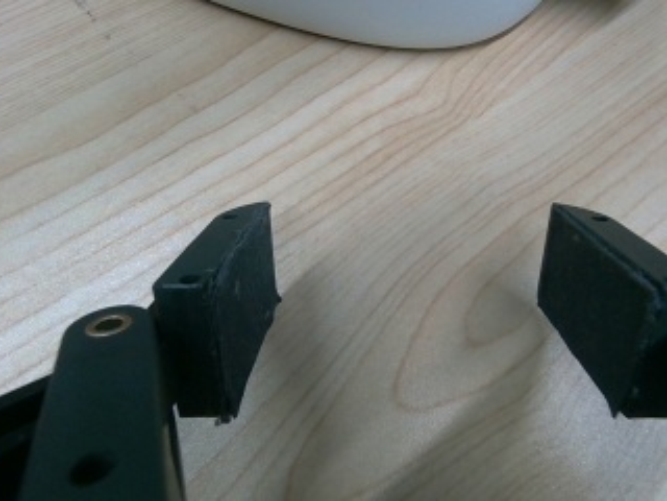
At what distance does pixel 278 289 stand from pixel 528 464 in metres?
0.067

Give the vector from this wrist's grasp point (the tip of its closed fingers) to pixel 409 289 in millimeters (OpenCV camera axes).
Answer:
(3, 14, 2)

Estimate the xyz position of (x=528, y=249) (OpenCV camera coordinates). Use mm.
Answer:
(50, 0, 111)

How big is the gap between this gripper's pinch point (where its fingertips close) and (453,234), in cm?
1.8

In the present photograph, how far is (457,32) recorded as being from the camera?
13.7 cm

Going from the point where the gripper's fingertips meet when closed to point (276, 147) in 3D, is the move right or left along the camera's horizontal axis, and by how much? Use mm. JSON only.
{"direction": "left", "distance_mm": 31}

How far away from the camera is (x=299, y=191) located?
0.406ft

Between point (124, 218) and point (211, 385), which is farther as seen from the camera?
point (124, 218)

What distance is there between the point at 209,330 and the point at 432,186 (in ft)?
0.257

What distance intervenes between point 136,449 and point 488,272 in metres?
0.087

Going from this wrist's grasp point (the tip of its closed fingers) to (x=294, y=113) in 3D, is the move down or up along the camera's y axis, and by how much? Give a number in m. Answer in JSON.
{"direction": "up", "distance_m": 0.036}

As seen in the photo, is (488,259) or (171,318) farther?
(488,259)

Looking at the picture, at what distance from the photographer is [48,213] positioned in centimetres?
12.6

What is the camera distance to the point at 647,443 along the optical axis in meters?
0.089

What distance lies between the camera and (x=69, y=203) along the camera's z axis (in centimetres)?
12.7

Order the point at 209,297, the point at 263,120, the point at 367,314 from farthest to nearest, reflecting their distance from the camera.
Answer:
the point at 263,120 > the point at 367,314 > the point at 209,297

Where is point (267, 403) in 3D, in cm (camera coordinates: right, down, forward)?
(-1.4, 3.3, 10.0)

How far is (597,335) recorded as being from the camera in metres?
0.059

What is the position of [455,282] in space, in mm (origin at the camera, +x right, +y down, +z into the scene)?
(30, 8, 109)

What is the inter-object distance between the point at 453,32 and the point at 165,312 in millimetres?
121

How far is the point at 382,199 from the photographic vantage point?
0.398 ft

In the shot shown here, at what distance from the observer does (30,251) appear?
0.121 m

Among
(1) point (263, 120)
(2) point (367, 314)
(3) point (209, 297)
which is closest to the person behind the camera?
(3) point (209, 297)

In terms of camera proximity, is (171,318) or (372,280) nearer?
(171,318)

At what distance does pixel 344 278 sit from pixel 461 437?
4.4cm

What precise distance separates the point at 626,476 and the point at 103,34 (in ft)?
0.634

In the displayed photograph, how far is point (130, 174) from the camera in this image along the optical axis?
130 mm
